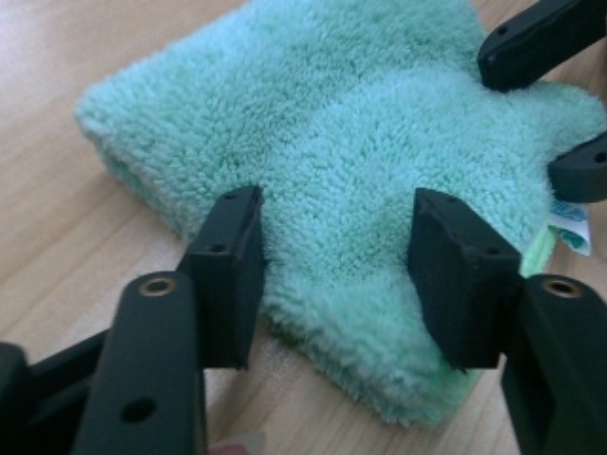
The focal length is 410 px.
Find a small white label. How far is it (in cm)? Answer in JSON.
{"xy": [570, 228], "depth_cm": 11.8}
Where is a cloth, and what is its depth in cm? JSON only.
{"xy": [355, 122], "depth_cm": 11.1}
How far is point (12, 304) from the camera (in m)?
0.103
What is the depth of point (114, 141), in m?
0.097
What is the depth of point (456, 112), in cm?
11.9
